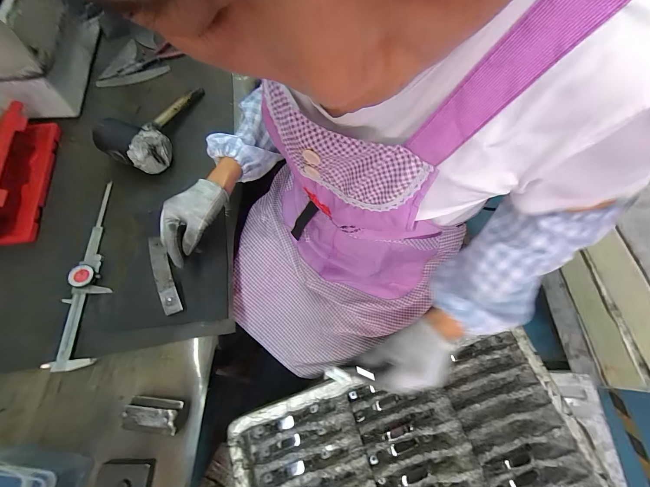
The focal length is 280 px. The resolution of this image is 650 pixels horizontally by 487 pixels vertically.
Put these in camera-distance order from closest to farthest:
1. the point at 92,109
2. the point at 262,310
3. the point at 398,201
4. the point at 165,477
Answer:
the point at 398,201 → the point at 165,477 → the point at 262,310 → the point at 92,109

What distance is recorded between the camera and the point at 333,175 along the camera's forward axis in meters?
0.304

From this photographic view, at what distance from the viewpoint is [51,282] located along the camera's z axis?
0.534 metres

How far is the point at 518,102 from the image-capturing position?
0.175 m

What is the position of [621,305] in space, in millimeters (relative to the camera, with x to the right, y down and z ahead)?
(646, 136, 614)

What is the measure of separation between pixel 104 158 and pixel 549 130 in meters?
0.710

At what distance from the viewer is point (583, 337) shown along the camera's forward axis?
27.52 inches

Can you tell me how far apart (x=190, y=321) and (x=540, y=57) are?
0.498m

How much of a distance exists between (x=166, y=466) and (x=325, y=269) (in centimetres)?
35.9

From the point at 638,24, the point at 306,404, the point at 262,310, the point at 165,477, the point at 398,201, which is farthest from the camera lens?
the point at 262,310

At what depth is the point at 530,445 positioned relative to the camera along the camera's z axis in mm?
486

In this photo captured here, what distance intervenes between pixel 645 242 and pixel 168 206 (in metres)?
0.865

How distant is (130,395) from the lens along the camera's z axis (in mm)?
418

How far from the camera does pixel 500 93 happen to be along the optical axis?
178 mm

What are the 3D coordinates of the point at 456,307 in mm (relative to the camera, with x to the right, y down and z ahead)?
(167, 82, 360)

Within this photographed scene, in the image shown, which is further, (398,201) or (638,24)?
(398,201)

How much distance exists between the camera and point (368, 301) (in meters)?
0.519

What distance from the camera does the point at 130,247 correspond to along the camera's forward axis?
49.8cm

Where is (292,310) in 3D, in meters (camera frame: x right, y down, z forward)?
(-0.064, 0.135, 0.563)

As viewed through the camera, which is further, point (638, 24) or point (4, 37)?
point (4, 37)

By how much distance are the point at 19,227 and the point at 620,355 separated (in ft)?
3.977

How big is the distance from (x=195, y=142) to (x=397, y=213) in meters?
0.513

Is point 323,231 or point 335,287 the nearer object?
point 323,231
